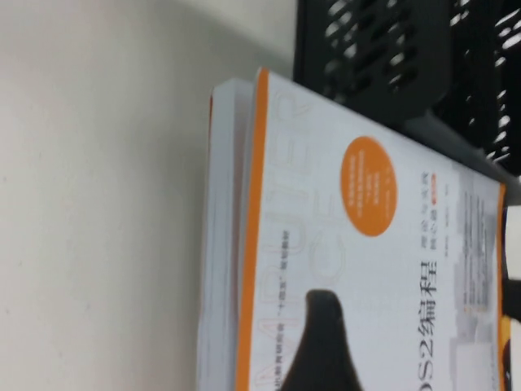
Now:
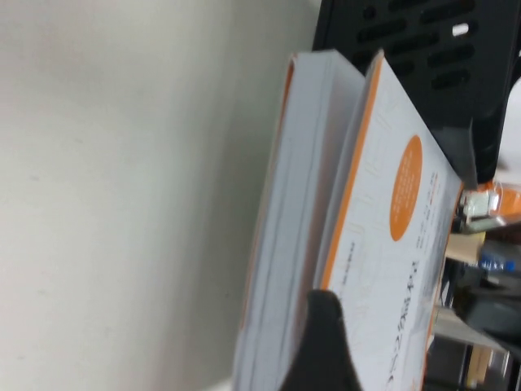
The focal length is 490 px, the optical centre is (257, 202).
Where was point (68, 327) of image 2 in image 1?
[49, 304]
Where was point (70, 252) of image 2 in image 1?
[45, 246]
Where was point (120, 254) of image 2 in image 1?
[94, 251]
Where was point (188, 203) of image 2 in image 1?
[162, 215]
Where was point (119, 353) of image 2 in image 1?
[103, 334]
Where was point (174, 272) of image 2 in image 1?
[156, 273]
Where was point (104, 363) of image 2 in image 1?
[89, 341]
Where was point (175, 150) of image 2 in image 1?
[141, 172]
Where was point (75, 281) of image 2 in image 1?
[52, 268]
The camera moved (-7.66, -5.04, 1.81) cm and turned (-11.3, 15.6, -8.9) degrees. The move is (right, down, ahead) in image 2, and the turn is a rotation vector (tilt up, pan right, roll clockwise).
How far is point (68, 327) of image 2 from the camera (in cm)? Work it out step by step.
Match in image 1: (49, 304)
Lens distortion: small
Corrected for the turn = (49, 304) rotated by (11.3, -15.6, 8.9) degrees = (-137, 165)
Parallax in x = -137 - 68 = -205 px
Pixels from centre = -137 - 257 = -394 px
Depth = (focal length * move right - pixels from centre * move ahead) / parallax = (490 * (-7.66) - (-394) * 1.81) / (-205) = (-3753.4 - (-713.14)) / (-205) = -3040.26 / (-205) = 14.8 cm
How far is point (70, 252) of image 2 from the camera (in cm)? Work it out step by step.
Match in image 1: (45, 246)
Lens distortion: small
Corrected for the turn = (45, 246) rotated by (11.3, -15.6, 8.9) degrees = (-140, 96)
Parallax in x = -140 - 70 = -210 px
Pixels from centre = -140 - 257 = -397 px
Depth = (focal length * move right - pixels from centre * move ahead) / parallax = (490 * (-7.66) - (-397) * 1.81) / (-210) = (-3753.4 - (-718.57)) / (-210) = -3034.83 / (-210) = 14.5 cm
